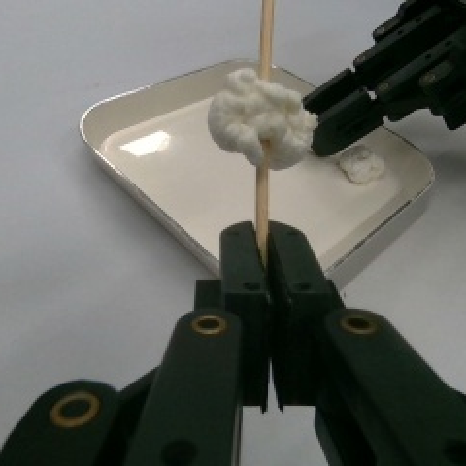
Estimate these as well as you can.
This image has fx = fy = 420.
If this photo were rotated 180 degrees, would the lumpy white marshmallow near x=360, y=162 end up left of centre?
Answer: Yes
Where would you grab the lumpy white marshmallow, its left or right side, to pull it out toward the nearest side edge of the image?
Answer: Right
